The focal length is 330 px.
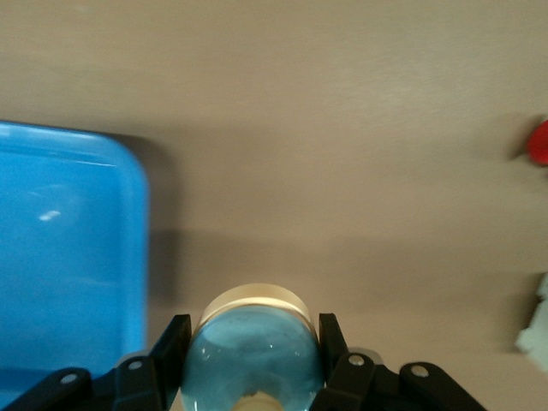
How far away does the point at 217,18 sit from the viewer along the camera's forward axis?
0.730ft

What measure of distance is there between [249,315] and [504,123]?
0.785ft

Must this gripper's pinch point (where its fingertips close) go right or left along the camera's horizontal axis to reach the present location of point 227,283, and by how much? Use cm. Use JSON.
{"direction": "left", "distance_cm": 3.0}

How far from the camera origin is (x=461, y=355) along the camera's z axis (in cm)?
30.0

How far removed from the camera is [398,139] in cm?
24.7

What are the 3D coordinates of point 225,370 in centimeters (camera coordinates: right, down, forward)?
(-1.8, 6.0, 12.0)

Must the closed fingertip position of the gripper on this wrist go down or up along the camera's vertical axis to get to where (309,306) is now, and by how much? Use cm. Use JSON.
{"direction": "down", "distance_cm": 2.5}

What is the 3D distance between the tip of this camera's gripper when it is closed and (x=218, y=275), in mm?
115

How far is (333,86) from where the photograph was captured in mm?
236

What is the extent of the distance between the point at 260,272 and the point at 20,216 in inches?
7.49

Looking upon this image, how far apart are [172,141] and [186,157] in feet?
0.048

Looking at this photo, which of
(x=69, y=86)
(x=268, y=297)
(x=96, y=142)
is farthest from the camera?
(x=69, y=86)

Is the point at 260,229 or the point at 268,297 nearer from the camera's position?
the point at 268,297

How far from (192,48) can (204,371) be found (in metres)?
0.202

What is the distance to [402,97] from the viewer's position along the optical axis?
23.9cm

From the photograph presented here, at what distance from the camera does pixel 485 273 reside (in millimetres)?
278

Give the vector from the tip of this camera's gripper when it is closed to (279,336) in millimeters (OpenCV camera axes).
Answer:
(12, -10, -38)

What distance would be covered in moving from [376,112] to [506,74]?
9.7cm

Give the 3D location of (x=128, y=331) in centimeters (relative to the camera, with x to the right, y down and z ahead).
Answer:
(-11.2, 9.5, 24.9)

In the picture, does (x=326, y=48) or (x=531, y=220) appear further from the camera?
(x=531, y=220)

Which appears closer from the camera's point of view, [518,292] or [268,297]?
[268,297]

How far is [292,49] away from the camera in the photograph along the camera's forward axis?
22.9 cm

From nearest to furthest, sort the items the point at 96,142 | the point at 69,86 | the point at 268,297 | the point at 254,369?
the point at 254,369 < the point at 268,297 < the point at 96,142 < the point at 69,86

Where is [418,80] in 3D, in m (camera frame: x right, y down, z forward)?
(0.102, -0.091, 0.236)

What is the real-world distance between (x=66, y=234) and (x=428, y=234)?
0.941ft

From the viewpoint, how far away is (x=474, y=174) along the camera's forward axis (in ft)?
0.837

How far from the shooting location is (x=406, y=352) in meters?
0.297
